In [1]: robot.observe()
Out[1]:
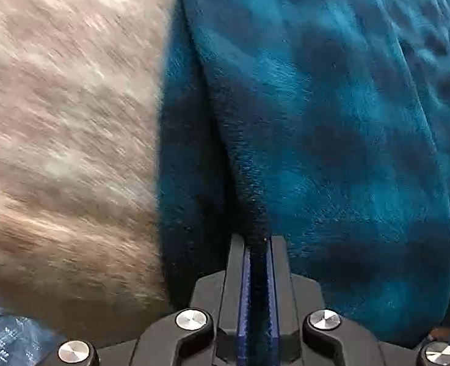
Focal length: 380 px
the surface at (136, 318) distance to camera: 5.6 inches
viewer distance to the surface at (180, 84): 6.5 inches
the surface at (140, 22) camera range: 6.7 inches
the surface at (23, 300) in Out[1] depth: 4.8 inches
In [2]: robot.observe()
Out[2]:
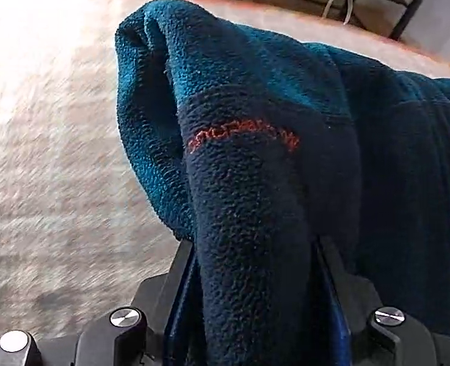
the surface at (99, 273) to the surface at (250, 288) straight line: 6.3 inches
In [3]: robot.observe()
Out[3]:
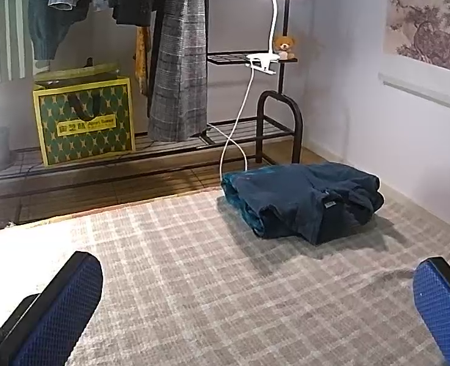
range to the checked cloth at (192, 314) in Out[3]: 21.6 inches
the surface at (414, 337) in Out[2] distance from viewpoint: 2.8 inches
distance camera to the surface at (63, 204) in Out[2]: 9.5 inches
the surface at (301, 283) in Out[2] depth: 3.7 inches
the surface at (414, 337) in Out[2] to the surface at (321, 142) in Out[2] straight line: 2.9 inches
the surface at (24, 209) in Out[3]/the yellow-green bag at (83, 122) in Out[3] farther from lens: The surface at (24, 209) in Out[3]
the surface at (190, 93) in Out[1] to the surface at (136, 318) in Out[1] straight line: 3.9 inches
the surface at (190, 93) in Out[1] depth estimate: 6.5 inches
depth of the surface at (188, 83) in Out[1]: 6.5 inches
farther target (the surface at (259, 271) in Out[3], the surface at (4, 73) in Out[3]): The surface at (4, 73) in Out[3]
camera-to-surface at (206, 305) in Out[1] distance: 3.6 inches
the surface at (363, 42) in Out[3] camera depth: 58.4 inches
